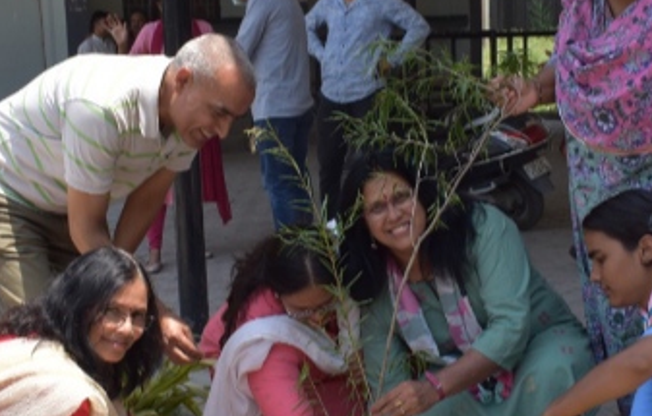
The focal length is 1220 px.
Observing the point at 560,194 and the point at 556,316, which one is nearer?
the point at 556,316

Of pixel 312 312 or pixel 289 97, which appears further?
pixel 289 97

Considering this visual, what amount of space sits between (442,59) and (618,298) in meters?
1.02

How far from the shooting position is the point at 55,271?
12.0 feet

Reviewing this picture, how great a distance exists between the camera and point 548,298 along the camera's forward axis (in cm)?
329

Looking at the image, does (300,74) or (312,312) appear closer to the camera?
(312,312)

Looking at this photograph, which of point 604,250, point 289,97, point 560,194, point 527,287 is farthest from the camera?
point 560,194

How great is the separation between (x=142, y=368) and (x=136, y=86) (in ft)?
2.36

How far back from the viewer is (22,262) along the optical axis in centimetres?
348

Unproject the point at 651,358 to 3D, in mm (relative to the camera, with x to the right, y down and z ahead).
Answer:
(641, 297, 2387)

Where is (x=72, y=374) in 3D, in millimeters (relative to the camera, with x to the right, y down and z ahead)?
(-559, 367, 2710)

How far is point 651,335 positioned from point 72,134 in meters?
1.55

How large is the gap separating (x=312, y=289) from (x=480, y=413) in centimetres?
56

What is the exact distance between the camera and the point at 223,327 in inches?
132

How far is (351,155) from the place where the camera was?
129 inches

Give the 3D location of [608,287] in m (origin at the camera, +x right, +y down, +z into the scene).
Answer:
(0.62, 0.17, 2.66)

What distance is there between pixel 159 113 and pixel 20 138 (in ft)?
1.64

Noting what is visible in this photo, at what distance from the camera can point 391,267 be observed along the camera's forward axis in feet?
10.5

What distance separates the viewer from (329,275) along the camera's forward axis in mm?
3044

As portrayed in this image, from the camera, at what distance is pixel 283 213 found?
6284 millimetres

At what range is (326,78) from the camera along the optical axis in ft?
22.0

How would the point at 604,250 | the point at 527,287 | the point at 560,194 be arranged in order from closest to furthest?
the point at 604,250, the point at 527,287, the point at 560,194

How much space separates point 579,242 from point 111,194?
1.29m
